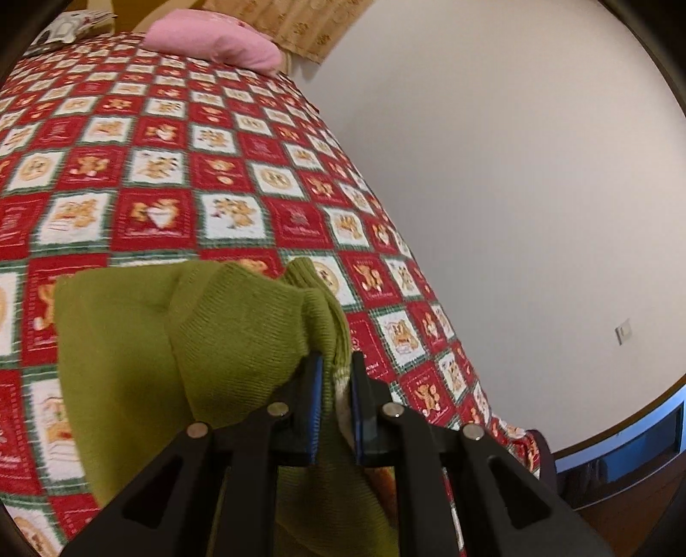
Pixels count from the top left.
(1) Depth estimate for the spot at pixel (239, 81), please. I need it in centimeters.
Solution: 56.0 centimeters
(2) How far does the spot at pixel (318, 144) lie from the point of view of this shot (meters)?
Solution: 0.563 meters
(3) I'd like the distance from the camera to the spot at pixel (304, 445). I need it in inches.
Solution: 2.7 inches
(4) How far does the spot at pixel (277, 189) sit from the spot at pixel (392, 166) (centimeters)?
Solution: 102.6 centimeters
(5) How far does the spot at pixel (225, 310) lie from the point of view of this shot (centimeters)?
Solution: 12.7 centimeters
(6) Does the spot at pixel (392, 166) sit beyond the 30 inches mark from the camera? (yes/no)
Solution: yes
